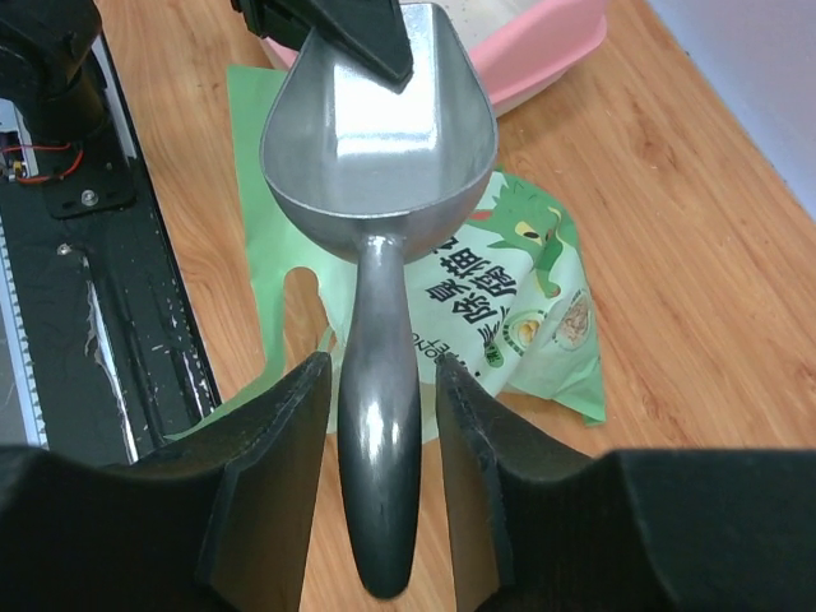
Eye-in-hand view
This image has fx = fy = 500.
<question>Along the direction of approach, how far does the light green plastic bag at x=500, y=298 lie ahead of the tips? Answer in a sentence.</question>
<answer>Along the tool axis, the light green plastic bag sits beyond the tool tip by 11.7 centimeters.</answer>
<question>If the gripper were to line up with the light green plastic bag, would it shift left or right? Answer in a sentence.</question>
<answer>The side of the gripper that the light green plastic bag is on is the right.</answer>
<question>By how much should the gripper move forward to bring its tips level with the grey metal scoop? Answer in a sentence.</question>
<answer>In the pointing direction, the distance still to close between the jaws and the grey metal scoop is 8.8 centimeters.</answer>
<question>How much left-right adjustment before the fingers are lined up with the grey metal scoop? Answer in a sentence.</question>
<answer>With respect to the gripper tips, the lateral displacement of the grey metal scoop is 0.4 centimeters left.</answer>
